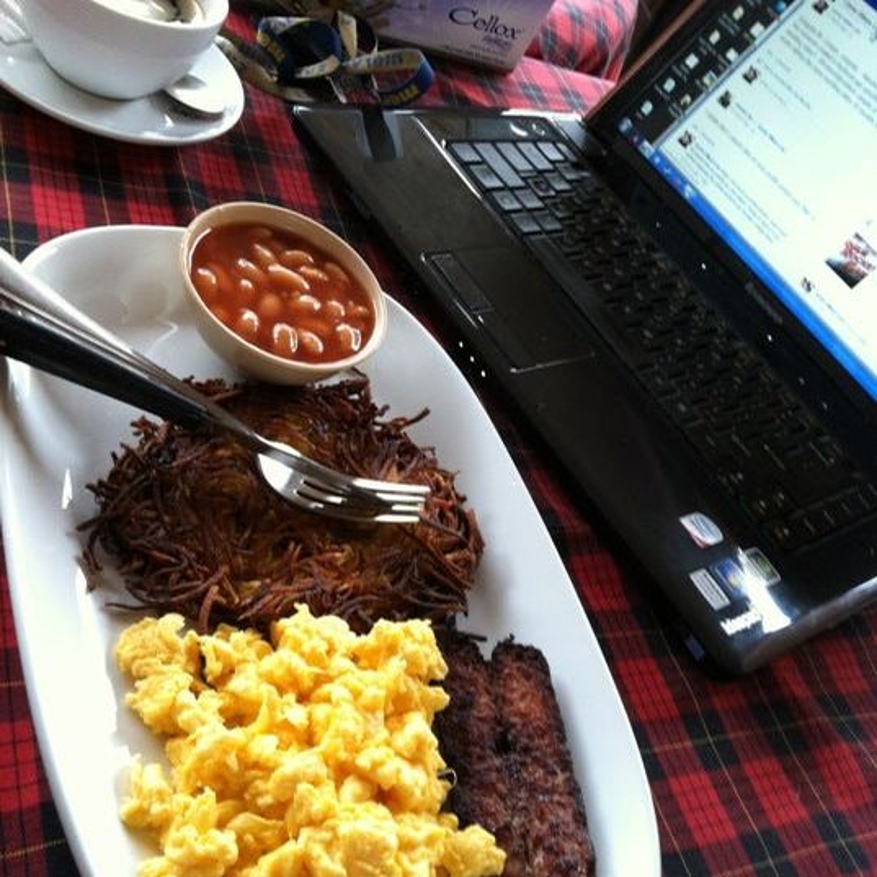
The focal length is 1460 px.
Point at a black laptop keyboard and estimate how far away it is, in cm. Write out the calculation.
Position in the image: (676, 343)
Edges: (494, 144), (843, 526)
Size in pixels = sqrt((843 - 494)**2 + (526 - 144)**2) = 517 px
Actual size ~ 25.3 cm
Depth = focal length * actual size / size in pixels = 1460 * 25.3 / 517 = 71.4 cm
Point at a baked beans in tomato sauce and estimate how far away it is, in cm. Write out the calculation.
Position in the image: (281, 293)
Edges: (195, 247), (366, 340)
Size in pixels = sqrt((366 - 195)**2 + (340 - 247)**2) = 195 px
Actual size ~ 8.1 cm
Depth = focal length * actual size / size in pixels = 1460 * 8.1 / 195 = 60.6 cm
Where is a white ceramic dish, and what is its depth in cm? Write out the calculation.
Position in the image: (309, 237)
Edges: (190, 222), (365, 361)
Size in pixels = sqrt((365 - 190)**2 + (361 - 222)**2) = 223 px
Actual size ~ 9.1 cm
Depth = focal length * actual size / size in pixels = 1460 * 9.1 / 223 = 59.6 cm
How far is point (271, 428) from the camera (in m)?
0.59
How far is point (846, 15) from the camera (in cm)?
69.9
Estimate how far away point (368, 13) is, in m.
0.82
